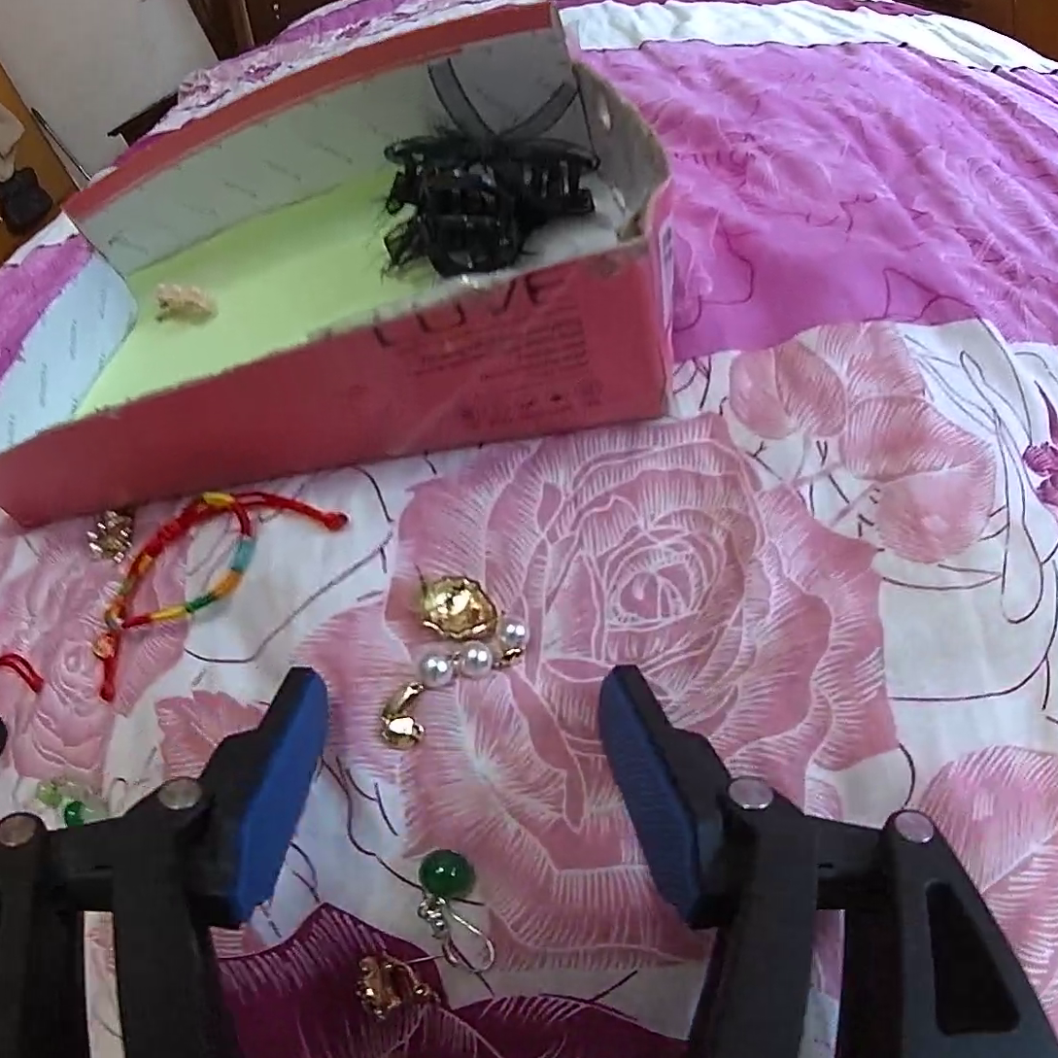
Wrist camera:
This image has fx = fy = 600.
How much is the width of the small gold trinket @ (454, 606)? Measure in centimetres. 1.8 centimeters.
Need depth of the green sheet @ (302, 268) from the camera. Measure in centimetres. 24.9 centimeters.
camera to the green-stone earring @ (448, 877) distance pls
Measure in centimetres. 9.9 centimeters.
